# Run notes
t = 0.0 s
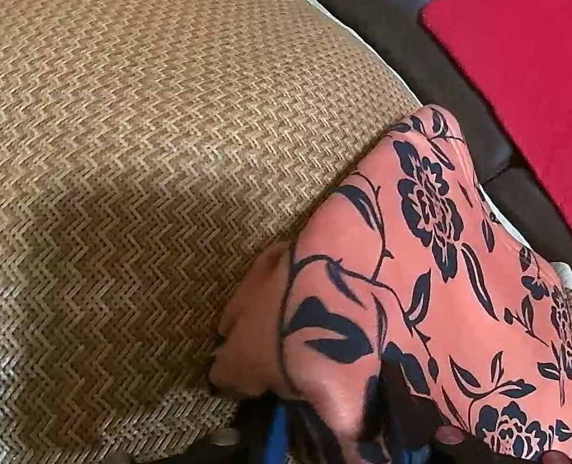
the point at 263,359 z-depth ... 10 centimeters
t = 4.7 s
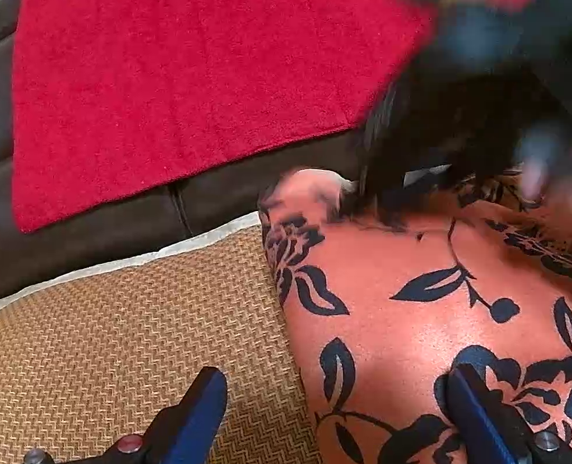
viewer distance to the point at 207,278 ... 31 centimeters
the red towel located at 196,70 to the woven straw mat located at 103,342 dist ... 33 centimeters
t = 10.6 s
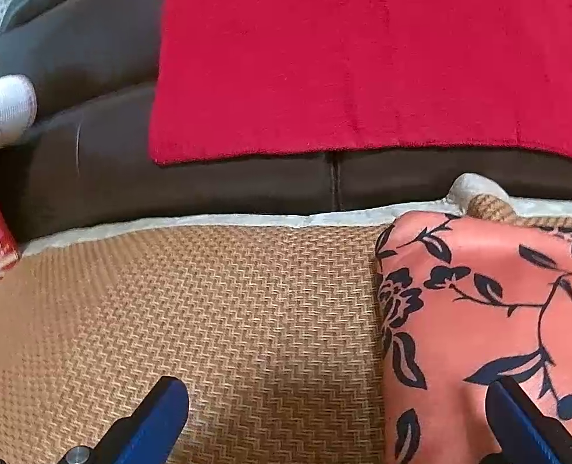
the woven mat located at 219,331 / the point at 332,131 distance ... 26 centimeters
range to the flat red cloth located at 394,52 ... 38 centimeters
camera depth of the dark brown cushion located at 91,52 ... 45 centimeters
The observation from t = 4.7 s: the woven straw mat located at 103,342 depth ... 26 centimeters
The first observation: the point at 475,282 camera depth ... 18 centimeters
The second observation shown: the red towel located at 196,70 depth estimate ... 41 centimeters
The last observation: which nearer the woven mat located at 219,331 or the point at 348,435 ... the point at 348,435
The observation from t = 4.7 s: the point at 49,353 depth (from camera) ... 26 centimeters
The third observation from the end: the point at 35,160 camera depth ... 11 centimeters
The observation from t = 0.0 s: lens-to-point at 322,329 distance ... 10 centimeters
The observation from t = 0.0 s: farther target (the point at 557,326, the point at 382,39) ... the point at 382,39
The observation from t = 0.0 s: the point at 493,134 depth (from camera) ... 38 centimeters
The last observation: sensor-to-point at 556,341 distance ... 13 centimeters
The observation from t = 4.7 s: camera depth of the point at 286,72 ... 41 centimeters
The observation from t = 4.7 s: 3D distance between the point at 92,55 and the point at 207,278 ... 36 centimeters
